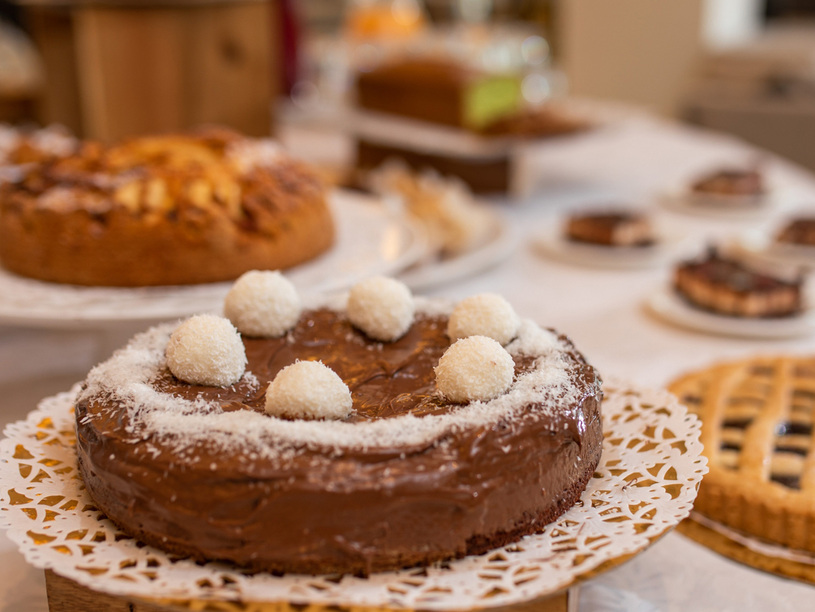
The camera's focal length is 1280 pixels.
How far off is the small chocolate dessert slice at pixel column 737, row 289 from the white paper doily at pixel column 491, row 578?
46.5 centimetres
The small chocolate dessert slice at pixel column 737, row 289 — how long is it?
10.7 centimetres
